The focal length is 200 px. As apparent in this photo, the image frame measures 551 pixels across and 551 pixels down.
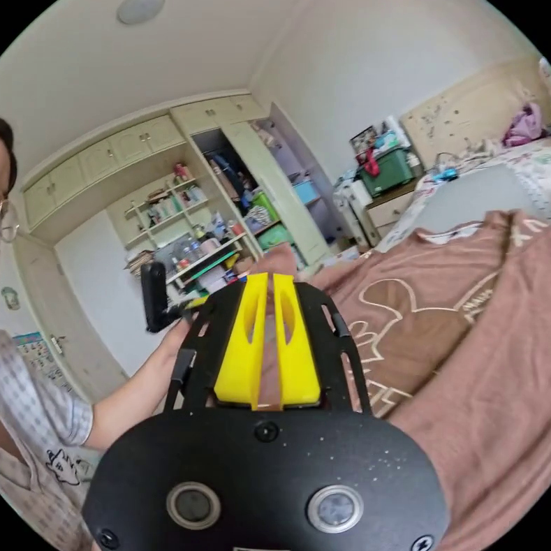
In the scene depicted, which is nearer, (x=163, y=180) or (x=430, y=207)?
(x=430, y=207)

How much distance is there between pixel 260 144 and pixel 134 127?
192.6 cm

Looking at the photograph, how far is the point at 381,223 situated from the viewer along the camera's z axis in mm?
1842

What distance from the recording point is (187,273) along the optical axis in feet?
7.451

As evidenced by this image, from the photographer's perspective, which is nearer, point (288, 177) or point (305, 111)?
point (305, 111)

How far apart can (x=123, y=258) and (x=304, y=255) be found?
2664 mm

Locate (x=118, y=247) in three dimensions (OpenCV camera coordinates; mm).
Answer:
(-2318, -432, 2364)

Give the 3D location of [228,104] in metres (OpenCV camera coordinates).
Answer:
(-0.735, -2.786, 2.473)

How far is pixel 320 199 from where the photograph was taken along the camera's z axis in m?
3.138

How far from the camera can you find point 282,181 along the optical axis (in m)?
2.755

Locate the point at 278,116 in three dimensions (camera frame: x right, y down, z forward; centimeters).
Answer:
(8.3, -258.0, 263.3)

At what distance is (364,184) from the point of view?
2053 mm

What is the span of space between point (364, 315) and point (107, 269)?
10.703 ft

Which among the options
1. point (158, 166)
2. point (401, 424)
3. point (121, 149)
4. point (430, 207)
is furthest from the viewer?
point (158, 166)

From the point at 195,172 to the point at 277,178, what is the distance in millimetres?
1216

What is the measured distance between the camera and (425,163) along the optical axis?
1545 mm

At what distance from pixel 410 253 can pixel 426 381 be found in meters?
0.401

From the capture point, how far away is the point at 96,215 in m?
2.212

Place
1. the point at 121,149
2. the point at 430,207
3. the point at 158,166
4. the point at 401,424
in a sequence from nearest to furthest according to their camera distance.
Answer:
the point at 401,424, the point at 430,207, the point at 121,149, the point at 158,166

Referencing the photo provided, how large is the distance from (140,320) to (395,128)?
13.375 ft

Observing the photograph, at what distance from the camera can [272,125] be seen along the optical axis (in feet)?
9.395

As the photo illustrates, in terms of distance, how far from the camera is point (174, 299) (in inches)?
79.46
